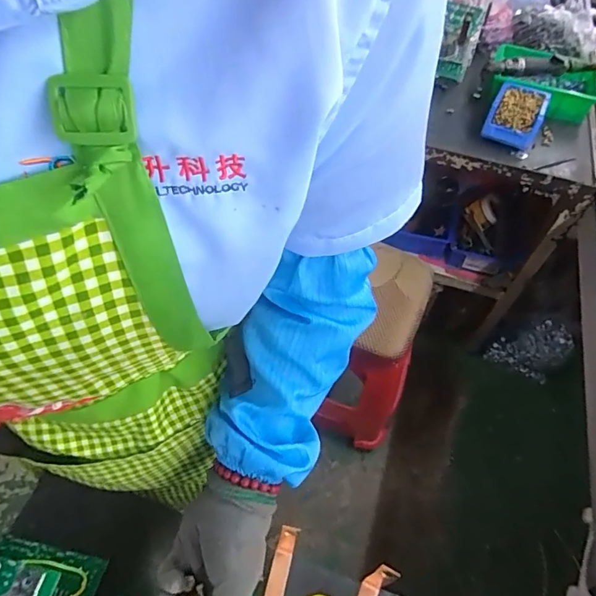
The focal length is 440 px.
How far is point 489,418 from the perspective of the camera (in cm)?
131.1

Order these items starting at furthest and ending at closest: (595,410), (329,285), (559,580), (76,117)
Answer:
1. (559,580)
2. (595,410)
3. (329,285)
4. (76,117)

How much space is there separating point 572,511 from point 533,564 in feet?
0.577

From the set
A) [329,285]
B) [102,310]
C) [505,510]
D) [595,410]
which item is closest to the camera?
[102,310]

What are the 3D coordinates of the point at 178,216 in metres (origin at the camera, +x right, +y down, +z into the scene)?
(-0.051, -0.035, 0.188)

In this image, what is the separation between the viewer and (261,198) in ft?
0.620

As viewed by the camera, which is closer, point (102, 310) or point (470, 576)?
point (102, 310)

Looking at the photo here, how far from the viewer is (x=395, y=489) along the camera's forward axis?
1253 millimetres

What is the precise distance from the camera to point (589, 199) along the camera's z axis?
0.859 meters

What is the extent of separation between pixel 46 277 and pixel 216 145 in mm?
87

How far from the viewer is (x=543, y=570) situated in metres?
1.102

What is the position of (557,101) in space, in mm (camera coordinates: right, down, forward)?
(574, -436, 925)

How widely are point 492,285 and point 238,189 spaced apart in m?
1.140

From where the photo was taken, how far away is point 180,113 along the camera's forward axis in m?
0.164

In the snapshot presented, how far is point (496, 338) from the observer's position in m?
1.433

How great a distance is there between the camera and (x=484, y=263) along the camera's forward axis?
3.870 ft

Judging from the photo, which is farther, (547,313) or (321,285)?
(547,313)

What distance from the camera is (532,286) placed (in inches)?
53.18

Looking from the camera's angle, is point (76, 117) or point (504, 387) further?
point (504, 387)

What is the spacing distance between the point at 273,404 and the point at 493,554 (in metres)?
1.128

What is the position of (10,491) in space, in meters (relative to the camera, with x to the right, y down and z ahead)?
(-0.748, 0.503, 1.198)

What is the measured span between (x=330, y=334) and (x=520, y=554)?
3.787 ft

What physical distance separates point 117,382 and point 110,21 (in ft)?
0.631
